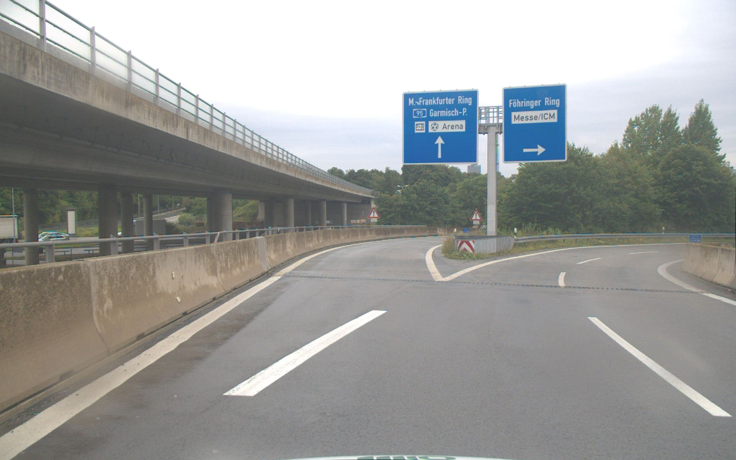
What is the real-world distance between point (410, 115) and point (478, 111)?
4.26 metres

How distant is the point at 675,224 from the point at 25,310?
62357 mm

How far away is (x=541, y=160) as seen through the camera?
36.9 metres

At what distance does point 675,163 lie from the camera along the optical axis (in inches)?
2368

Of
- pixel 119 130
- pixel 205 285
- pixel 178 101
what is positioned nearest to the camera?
pixel 205 285

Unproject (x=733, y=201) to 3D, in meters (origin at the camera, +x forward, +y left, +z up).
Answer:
(61.32, -35.61, 2.38)

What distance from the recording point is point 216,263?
1251cm

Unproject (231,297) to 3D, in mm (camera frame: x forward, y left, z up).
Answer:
(12827, 2953, -1402)

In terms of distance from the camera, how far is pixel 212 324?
31.5 ft

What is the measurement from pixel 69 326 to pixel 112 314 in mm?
1125

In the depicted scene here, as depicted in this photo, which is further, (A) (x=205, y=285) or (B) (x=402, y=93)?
(B) (x=402, y=93)

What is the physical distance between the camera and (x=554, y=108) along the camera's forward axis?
36516 millimetres

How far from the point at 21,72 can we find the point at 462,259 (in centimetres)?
2195

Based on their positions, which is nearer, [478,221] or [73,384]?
[73,384]

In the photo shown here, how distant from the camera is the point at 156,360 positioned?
7.04 metres

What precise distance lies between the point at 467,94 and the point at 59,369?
3461cm

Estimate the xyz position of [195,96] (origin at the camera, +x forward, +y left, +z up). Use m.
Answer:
(23.32, 6.74, 4.66)

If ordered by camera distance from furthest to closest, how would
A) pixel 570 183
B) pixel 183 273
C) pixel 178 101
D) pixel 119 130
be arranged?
pixel 570 183 > pixel 178 101 > pixel 119 130 > pixel 183 273

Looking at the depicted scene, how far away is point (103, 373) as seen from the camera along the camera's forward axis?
248 inches

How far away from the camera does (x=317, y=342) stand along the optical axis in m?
8.22

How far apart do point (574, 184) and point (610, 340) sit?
4390 cm

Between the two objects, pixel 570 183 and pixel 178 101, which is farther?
pixel 570 183

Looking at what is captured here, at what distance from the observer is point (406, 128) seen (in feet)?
128
